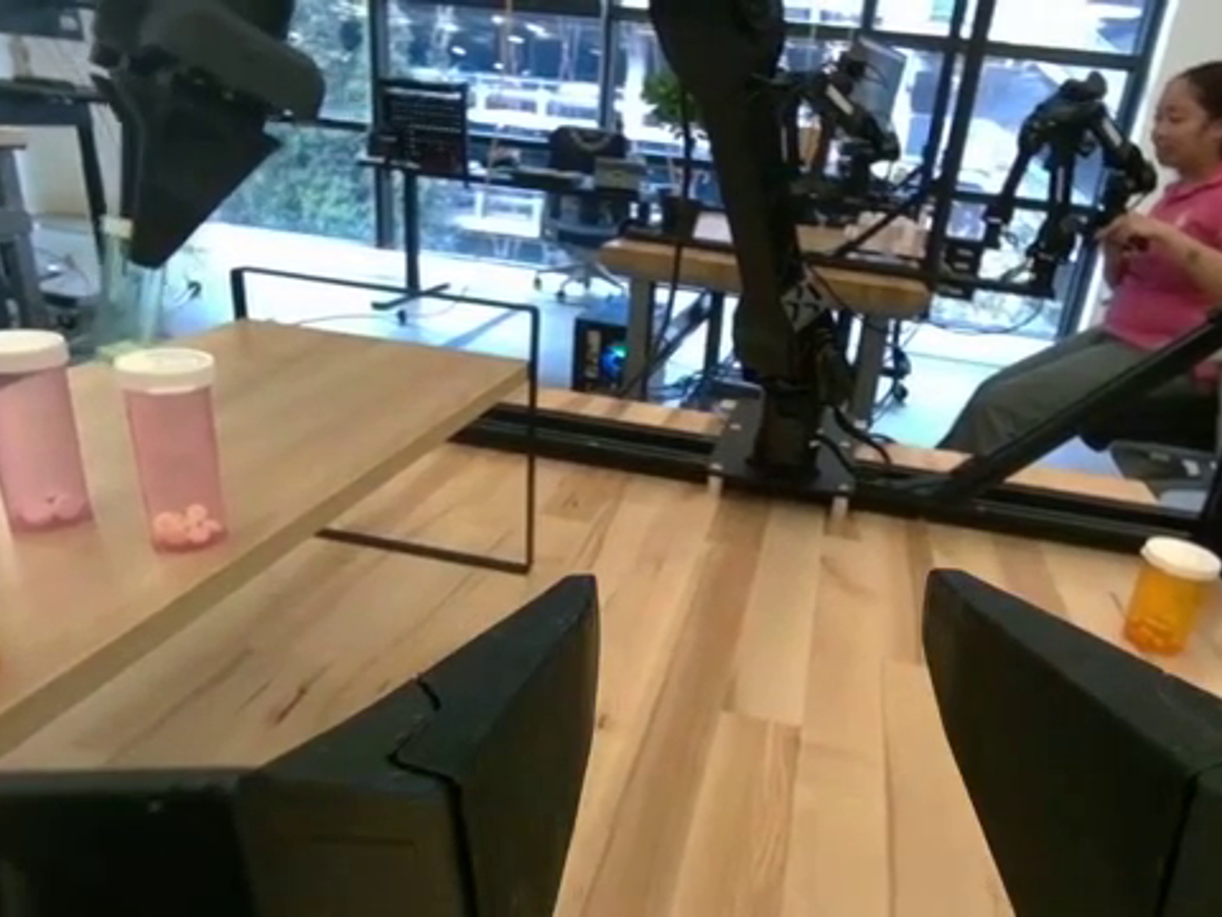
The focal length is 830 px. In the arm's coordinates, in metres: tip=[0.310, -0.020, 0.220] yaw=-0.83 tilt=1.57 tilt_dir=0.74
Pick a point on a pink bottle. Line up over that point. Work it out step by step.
Pink bottle: at (11, 360)
Going straight down, the gripper lands: below the image
Error right in the image ≈ -0.217 m
Error up in the image ≈ 0.150 m
Image right, in the arm's axes = (cos(yaw), sin(yaw)) = (cos(-0.83), sin(-0.83)) = (0.675, -0.738)
Image up, in the arm's axes = (-sin(yaw), cos(yaw)) = (0.738, 0.675)
Move = error right × image right + error up × image up = -0.217 × (0.675, -0.738) + 0.150 × (0.738, 0.675) = (-0.036, 0.261) m
Goal = tip + move = (0.310, -0.020) + (-0.036, 0.261) = (0.274, 0.241) m
Distance to move = √((-0.036)² + 0.261²) = 0.263 m
Lined up before moving (within 0.02 m)? 0.263 ≥ 0.02, so no
